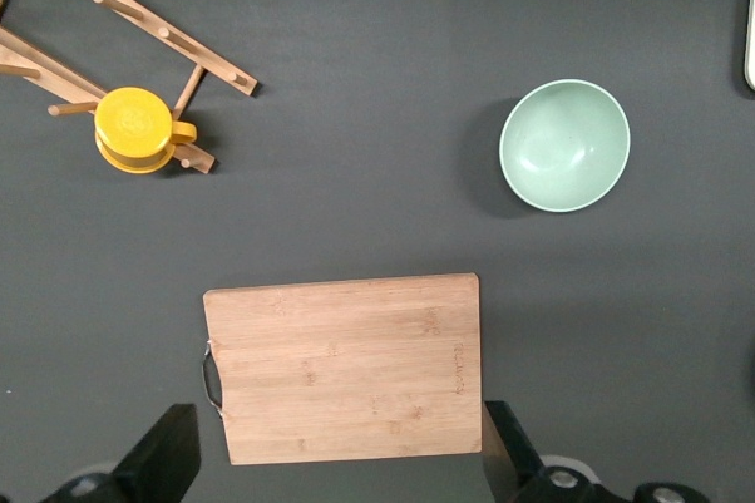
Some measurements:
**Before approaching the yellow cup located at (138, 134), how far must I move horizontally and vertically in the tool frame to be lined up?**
20.9 centimetres left, 14.4 centimetres up

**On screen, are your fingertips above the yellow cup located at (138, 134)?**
no

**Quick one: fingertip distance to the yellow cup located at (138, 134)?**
39.4 centimetres

